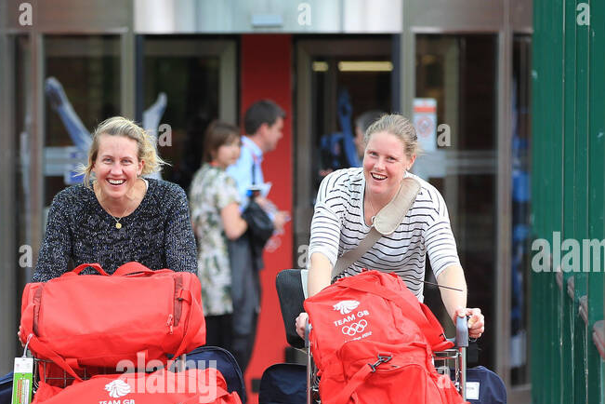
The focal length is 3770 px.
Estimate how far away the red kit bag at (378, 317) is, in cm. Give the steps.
Edge pixels: (312, 356), (439, 324)
True span ~ 34.8 cm
Apparent span = sqrt((439 - 312)**2 + (356 - 324)**2) = 131 px
Depth = focal length * true span / apparent span = 3770 * 34.8 / 131 = 1001.5 cm
